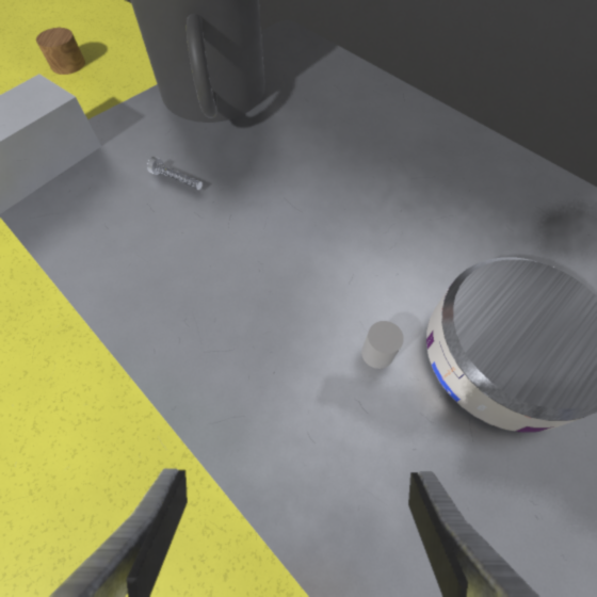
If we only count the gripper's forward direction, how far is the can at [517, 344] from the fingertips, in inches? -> About 2.7 in.
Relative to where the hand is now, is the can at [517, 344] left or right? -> Right.
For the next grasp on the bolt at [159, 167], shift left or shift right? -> Left.
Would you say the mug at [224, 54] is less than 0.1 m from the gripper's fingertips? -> No.
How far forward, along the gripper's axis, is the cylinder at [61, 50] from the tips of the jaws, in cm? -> About 25.0 cm.
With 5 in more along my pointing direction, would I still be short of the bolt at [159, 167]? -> Yes.
